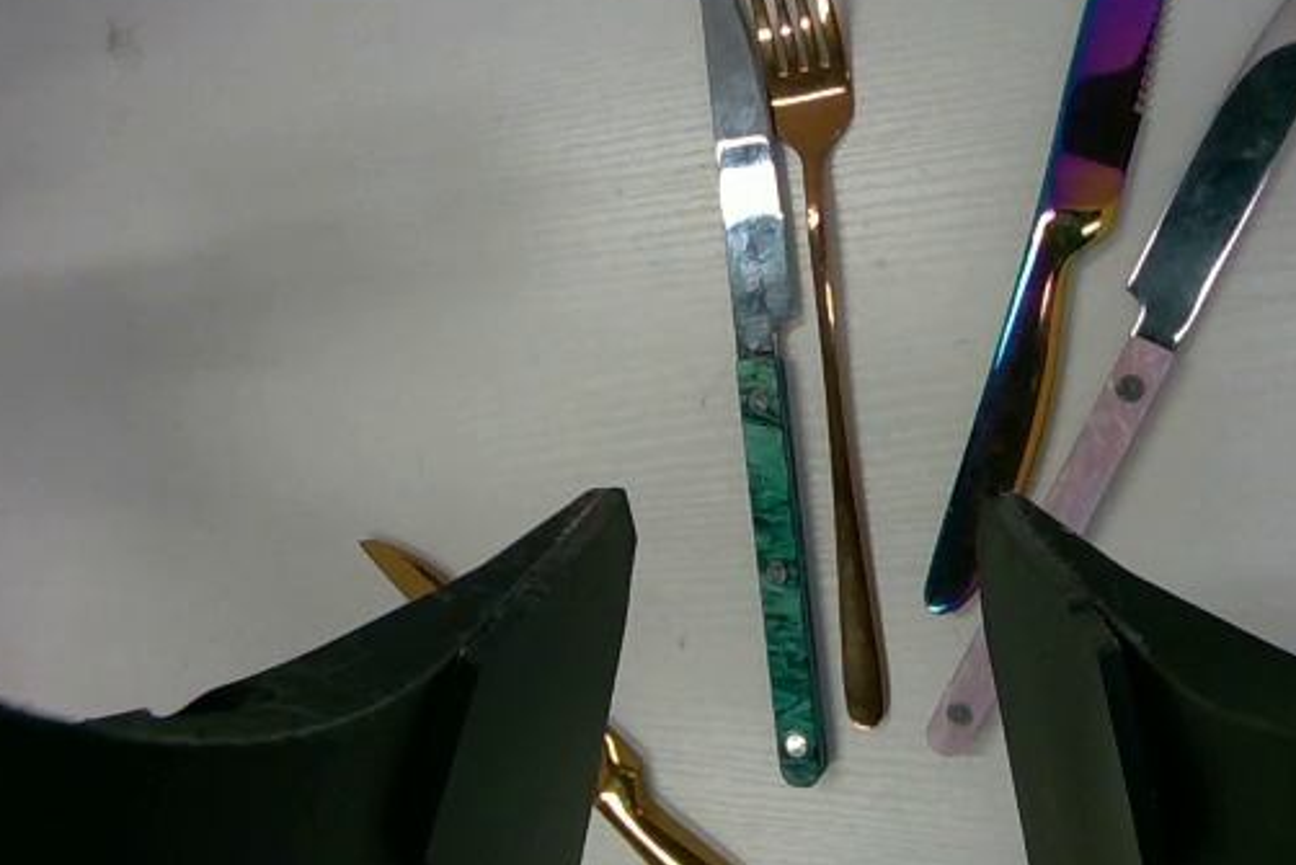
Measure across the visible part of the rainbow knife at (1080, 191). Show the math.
True size: about 1.8 cm
Opposite edges: (1043, 181), (1117, 201)
Size in the image = sqrt((1117 - 1043)^2 + (201 - 181)^2) = 77 px
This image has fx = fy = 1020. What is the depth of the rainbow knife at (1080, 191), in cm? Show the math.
Distance from the camera = focal length * true size / size in the image = 1020 * 1.8 / 77 = 23.8 cm
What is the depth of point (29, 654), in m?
0.390
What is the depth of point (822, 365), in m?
0.274
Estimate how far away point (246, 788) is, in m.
0.050
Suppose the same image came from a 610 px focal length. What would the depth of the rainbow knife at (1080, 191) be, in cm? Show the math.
Distance from the camera = focal length * true size / size in the image = 610 * 1.8 / 77 = 14.3 cm
